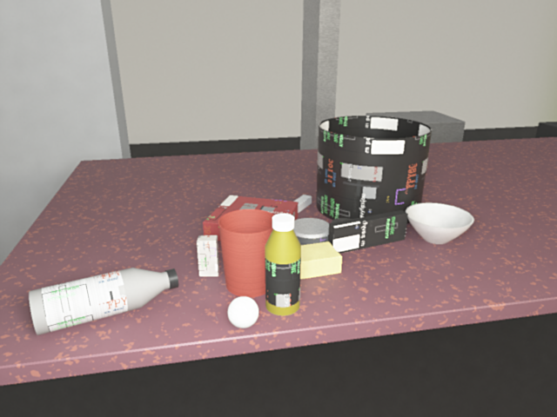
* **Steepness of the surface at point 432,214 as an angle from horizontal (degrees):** 54°
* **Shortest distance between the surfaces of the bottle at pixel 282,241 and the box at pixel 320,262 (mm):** 48 mm
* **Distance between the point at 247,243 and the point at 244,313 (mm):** 102 mm
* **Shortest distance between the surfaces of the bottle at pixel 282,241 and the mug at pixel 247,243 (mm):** 9 mm
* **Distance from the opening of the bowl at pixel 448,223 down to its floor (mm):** 46 mm
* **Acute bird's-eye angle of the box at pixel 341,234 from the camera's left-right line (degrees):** 23°
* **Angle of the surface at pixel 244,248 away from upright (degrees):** 3°
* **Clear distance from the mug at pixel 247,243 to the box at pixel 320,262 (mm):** 23 mm
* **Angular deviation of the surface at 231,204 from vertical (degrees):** 90°
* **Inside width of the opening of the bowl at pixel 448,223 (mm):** 118 mm
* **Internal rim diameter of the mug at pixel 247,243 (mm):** 89 mm
